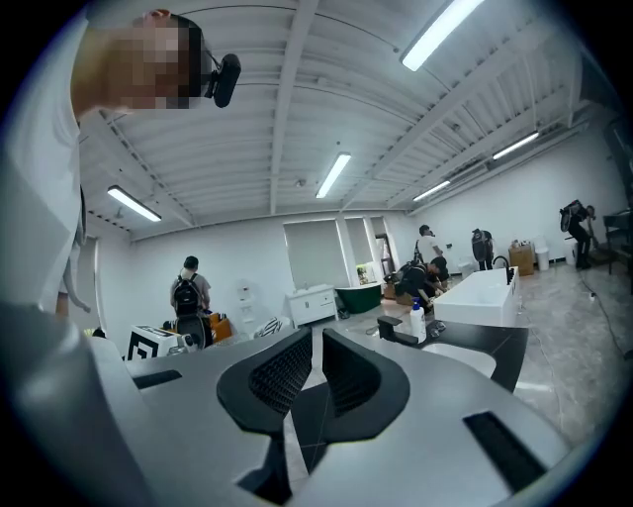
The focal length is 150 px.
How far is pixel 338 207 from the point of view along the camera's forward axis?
4.000 meters

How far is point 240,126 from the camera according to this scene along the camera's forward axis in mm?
1298

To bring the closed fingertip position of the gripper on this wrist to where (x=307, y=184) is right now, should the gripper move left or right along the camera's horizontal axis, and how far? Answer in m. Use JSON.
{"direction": "left", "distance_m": 0.218}

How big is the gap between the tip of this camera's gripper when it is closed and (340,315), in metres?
3.451

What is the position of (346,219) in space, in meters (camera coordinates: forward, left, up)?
(4.417, -0.868, 1.093)

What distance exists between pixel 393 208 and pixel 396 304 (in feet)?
10.646

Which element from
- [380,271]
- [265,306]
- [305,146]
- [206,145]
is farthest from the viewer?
[380,271]

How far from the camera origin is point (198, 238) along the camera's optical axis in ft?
9.761

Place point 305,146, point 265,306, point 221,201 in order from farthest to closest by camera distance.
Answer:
point 265,306 → point 221,201 → point 305,146

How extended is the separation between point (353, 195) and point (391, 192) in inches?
55.31

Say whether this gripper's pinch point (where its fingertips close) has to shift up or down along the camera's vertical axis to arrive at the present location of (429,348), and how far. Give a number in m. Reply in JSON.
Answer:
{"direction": "down", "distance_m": 0.331}

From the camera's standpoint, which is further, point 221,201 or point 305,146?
point 221,201

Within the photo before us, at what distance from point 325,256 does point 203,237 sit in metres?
3.102

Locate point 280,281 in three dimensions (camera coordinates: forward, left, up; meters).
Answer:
(3.434, 0.889, -0.623)

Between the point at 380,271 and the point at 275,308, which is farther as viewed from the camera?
the point at 380,271

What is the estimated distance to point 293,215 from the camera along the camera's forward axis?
380.9cm

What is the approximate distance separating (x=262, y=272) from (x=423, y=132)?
400.4 centimetres

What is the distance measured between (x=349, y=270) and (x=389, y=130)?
3282 millimetres

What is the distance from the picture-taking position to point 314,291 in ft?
10.385

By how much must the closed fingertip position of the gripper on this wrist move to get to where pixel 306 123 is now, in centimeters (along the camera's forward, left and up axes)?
(138.2, 14.1, 168.4)

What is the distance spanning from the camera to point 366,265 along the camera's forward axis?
4476 millimetres

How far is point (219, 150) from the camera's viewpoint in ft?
4.968

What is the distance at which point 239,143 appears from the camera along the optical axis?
1.531 metres

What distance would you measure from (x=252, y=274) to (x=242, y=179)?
2028 millimetres

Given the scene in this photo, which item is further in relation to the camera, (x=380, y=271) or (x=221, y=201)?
(x=380, y=271)

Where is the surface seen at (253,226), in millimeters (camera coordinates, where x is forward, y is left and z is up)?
(3443, 1571, 710)

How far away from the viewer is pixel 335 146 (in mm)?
1971
